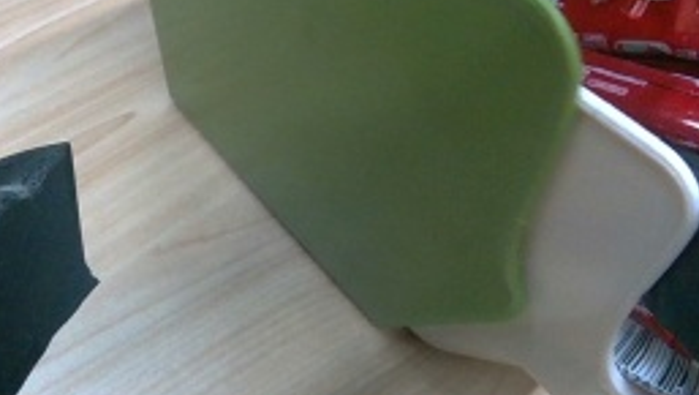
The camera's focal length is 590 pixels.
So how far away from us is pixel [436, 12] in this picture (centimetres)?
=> 9.3
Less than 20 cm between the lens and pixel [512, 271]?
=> Yes
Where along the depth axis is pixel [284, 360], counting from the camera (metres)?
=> 0.179
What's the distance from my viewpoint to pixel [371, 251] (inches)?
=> 6.2
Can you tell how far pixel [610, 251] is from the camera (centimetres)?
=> 8.8
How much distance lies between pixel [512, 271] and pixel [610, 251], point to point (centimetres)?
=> 2.9
